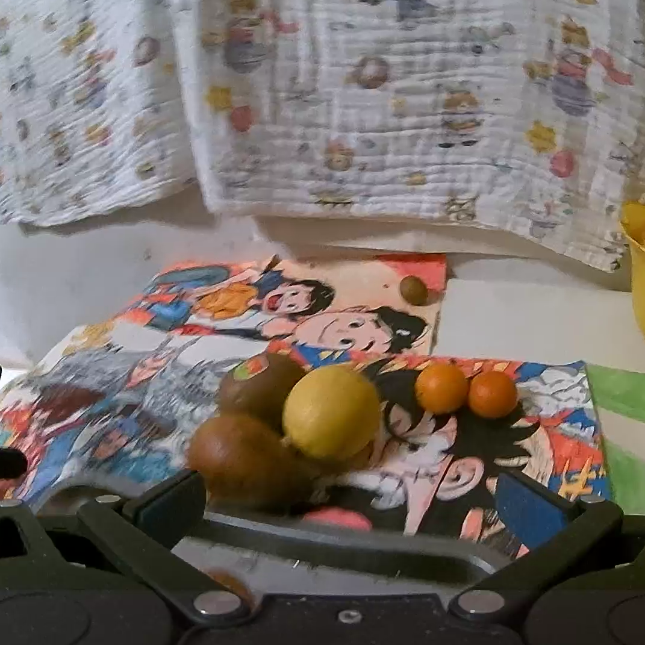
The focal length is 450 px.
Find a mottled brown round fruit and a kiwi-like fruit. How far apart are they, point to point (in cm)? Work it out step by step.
Mottled brown round fruit: pixel (413, 290), depth ≈ 42.7 cm
Kiwi-like fruit: pixel (246, 467), depth ≈ 23.1 cm
Offset across the image ≈ 17.1 cm
Depth offset = 42.7 − 23.1 = 19.6 cm
Distance = √(offset across the image² + depth offset²) = √(17.1² + 19.6²) = 26.0 cm
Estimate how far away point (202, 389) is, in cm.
35.5
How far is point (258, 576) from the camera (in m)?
0.213
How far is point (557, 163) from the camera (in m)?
0.344
